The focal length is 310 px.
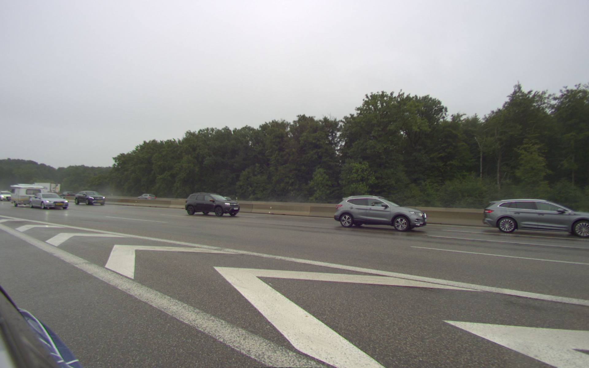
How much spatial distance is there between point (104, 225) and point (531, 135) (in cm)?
8136

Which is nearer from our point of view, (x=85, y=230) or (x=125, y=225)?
(x=85, y=230)

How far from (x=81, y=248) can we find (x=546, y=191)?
229 feet

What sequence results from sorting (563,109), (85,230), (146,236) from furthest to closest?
(563,109)
(85,230)
(146,236)

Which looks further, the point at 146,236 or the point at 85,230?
the point at 85,230

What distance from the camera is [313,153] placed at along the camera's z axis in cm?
7147

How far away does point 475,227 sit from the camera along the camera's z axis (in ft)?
55.3

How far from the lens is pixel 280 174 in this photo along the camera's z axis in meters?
74.6

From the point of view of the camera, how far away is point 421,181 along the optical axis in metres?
78.1

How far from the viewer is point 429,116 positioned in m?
78.3

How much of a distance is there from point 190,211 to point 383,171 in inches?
1965

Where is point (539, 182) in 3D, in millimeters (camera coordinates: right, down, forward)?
(45621, -45, 55961)

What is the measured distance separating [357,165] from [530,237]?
1986 inches

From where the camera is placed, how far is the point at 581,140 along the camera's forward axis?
2789 inches

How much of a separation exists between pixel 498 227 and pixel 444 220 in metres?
4.36

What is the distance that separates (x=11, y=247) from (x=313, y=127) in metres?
68.1

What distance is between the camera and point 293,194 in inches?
2795

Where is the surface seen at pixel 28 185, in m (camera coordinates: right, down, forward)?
(-25.99, 0.30, 30.38)

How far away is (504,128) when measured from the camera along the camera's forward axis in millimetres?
67216

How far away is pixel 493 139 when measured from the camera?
68337 mm

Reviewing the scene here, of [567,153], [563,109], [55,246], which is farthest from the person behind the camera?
[567,153]

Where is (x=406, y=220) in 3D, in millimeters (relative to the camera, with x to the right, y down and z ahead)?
(5292, 1667, 13901)

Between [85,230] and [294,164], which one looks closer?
[85,230]
